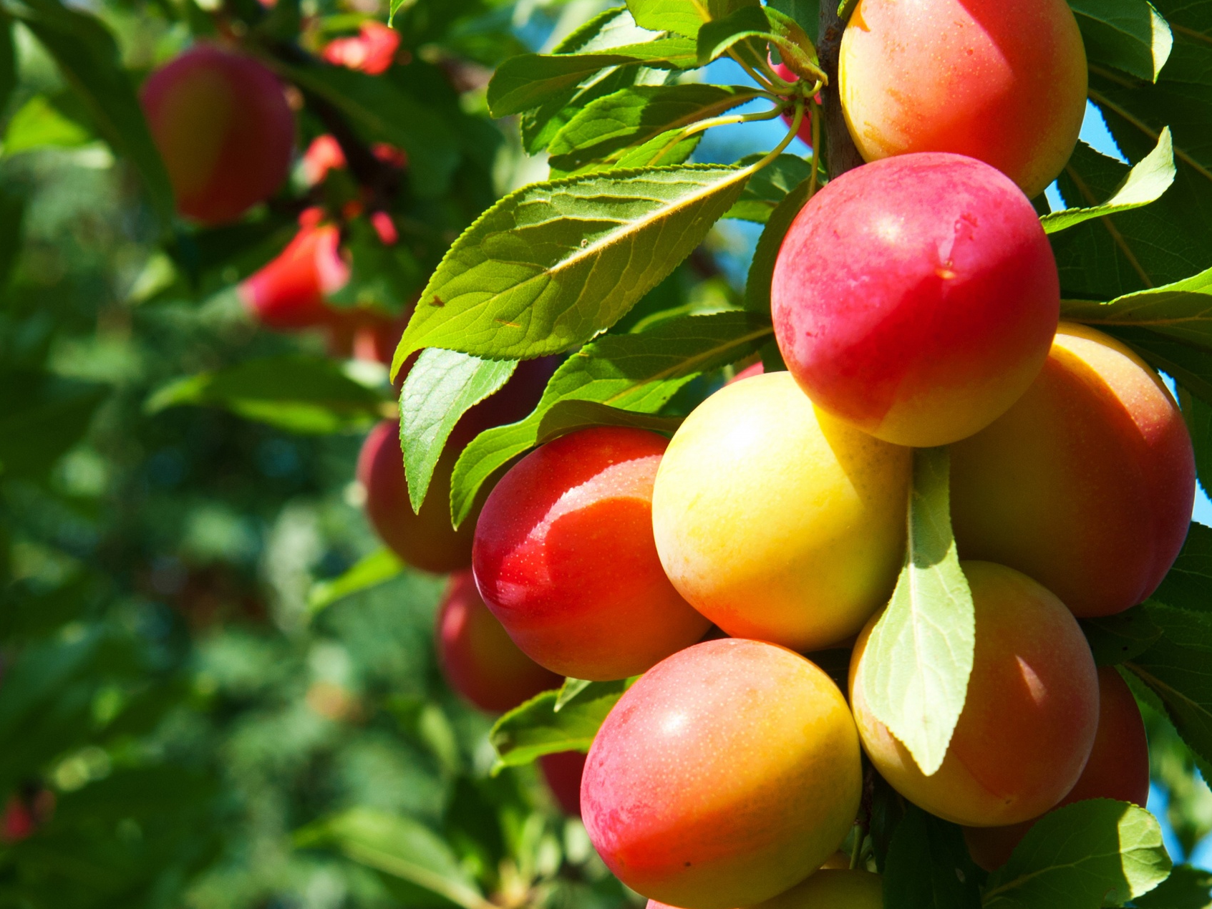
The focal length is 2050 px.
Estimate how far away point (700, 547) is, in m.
0.270
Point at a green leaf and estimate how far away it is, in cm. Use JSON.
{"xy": [565, 258], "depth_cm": 28.7}
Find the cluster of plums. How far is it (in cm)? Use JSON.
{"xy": [831, 546], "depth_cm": 26.7}
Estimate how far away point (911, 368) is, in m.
0.251
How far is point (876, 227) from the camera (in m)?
0.255
